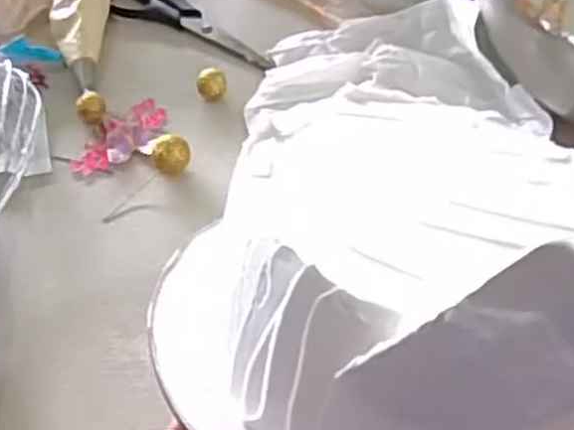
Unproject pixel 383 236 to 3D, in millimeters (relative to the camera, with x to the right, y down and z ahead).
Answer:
(31, 8, 270)

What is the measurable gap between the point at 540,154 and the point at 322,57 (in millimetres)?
209

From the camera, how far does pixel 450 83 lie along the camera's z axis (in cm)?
49.7

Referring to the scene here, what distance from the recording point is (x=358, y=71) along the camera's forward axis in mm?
503

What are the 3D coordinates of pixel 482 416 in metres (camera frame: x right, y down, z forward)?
(0.057, 0.061, 0.237)

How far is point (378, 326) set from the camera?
238 millimetres

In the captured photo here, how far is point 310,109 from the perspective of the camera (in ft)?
1.09

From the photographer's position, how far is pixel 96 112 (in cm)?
48.2

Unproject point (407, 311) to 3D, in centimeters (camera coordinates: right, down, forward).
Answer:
(3.5, 3.0, 24.0)

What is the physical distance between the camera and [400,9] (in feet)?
1.77

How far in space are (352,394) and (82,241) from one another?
0.22 metres

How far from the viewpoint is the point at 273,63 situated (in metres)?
0.52

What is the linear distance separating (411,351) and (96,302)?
21.2 centimetres

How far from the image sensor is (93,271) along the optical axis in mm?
407

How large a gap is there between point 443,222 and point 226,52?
0.29 m

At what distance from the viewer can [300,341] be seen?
0.26 m
